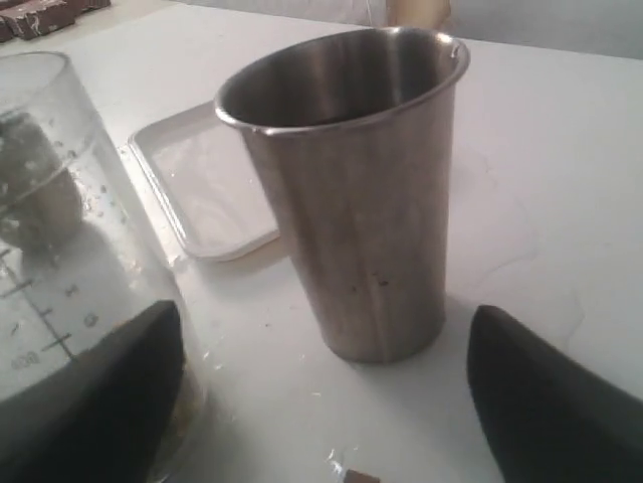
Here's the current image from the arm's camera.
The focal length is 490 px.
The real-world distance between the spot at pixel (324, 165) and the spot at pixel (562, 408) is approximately eight centimetres.
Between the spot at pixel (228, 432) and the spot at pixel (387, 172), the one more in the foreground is the spot at pixel (387, 172).
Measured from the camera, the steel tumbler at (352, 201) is fifteen centimetres away.
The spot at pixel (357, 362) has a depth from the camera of twenty-one centimetres.
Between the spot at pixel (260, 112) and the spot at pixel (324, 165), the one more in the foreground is the spot at pixel (324, 165).
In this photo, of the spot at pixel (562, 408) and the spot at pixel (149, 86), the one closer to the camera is the spot at pixel (562, 408).
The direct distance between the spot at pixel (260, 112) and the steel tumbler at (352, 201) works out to six centimetres.
